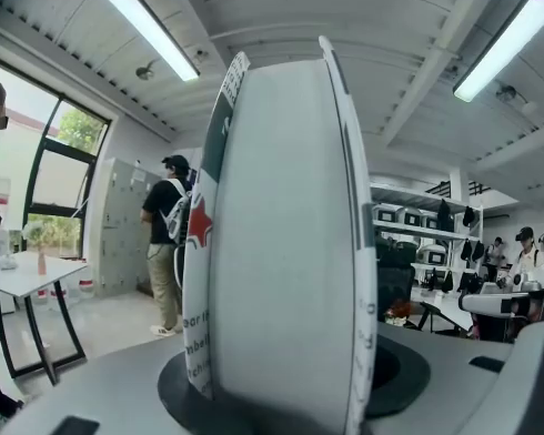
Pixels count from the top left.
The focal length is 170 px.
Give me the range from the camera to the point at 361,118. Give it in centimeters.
roughly 202 cm
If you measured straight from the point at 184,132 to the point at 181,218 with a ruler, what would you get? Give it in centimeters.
roughly 270 cm
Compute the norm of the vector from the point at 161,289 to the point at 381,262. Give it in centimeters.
roughly 222 cm
